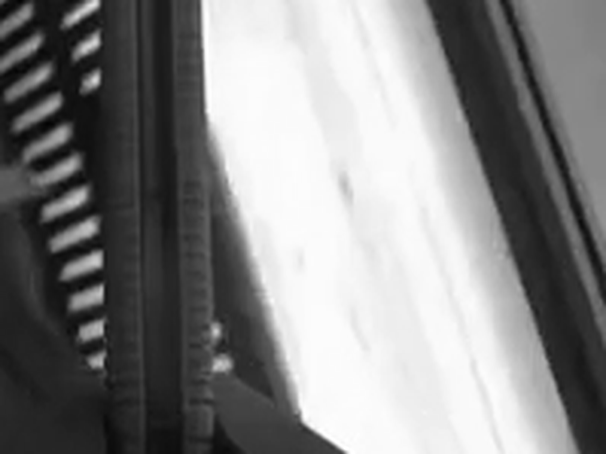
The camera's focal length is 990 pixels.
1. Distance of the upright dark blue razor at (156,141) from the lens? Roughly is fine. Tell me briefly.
10 centimeters.
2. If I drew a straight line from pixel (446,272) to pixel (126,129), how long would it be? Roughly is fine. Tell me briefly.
Approximately 23 centimeters.
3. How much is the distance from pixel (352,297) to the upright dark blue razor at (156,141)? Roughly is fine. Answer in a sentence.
My estimate is 20 centimeters.
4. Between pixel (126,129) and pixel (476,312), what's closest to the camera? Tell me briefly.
Pixel (126,129), by the look of it.
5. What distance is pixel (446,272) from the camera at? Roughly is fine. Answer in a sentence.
Pixel (446,272) sits about 32 centimeters away.
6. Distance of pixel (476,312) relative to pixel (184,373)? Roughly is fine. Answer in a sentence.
I'd say 24 centimeters.
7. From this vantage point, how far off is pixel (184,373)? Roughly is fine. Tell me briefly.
Approximately 9 centimeters.
